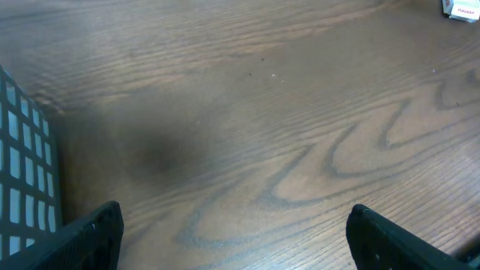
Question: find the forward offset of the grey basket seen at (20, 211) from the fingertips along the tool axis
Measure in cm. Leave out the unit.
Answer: 8.0

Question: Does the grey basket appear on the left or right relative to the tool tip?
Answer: left

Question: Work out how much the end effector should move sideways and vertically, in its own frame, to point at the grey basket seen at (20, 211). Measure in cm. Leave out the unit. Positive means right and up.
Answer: -16.8, -7.6

